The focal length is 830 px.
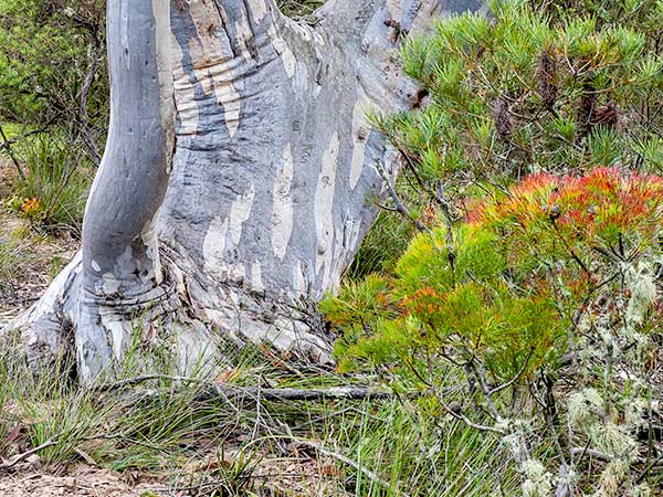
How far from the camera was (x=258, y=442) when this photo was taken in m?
3.39

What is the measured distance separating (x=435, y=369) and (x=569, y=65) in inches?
48.4

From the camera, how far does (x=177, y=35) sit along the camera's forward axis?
172 inches

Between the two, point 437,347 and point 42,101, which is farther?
point 42,101

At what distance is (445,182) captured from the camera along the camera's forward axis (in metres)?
3.31

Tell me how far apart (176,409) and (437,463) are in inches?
43.2

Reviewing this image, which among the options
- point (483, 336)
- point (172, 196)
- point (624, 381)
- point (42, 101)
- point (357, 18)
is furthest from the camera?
point (42, 101)

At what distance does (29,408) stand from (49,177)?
451cm

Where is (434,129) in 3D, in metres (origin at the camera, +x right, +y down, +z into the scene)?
(0.39, -0.44, 3.09)

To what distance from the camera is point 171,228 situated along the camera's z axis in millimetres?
4470

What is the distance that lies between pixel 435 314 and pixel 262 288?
2608mm

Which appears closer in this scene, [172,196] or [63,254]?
[172,196]

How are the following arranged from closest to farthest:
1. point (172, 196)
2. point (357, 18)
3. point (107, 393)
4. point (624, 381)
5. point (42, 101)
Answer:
point (624, 381), point (107, 393), point (172, 196), point (357, 18), point (42, 101)

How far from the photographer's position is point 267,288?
4644mm

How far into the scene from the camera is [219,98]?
4.52 m

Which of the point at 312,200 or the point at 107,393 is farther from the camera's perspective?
the point at 312,200

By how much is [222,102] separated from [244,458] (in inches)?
82.7

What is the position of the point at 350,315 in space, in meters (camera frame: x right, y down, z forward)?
(0.07, 0.24, 3.02)

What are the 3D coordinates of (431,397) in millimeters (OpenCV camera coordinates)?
(316, 469, 2614)

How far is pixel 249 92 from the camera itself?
460cm

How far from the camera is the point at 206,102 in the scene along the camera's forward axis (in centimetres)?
453

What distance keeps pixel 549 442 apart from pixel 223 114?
2.50m

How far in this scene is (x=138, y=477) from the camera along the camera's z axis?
3117 mm
